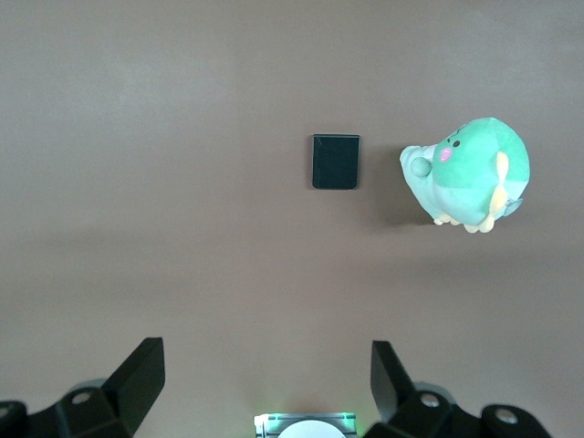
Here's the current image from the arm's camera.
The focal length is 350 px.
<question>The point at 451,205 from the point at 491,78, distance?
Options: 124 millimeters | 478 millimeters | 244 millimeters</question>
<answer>244 millimeters</answer>
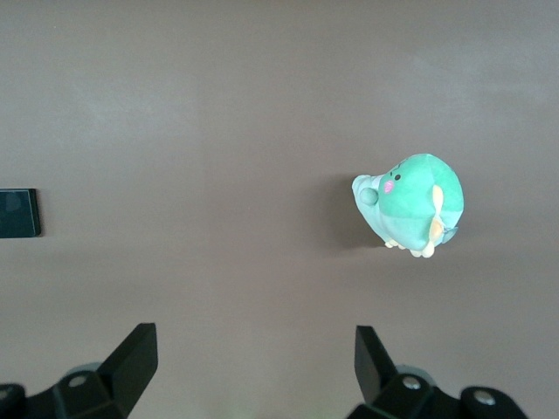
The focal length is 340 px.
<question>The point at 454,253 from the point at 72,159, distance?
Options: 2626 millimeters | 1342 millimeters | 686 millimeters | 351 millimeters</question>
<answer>686 millimeters</answer>
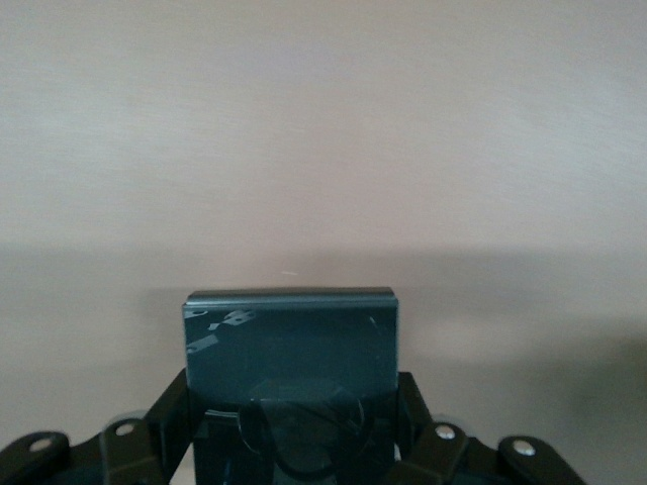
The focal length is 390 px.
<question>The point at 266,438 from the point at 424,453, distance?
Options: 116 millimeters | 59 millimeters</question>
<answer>59 millimeters</answer>
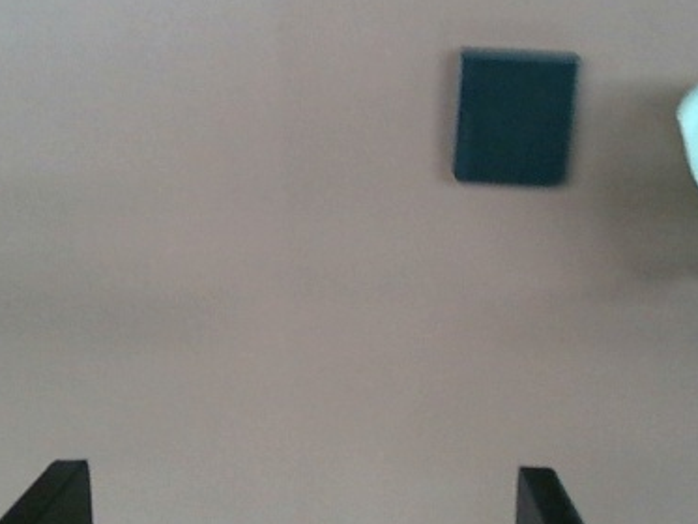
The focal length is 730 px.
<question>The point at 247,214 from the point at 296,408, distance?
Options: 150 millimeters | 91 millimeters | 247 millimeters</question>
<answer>150 millimeters</answer>
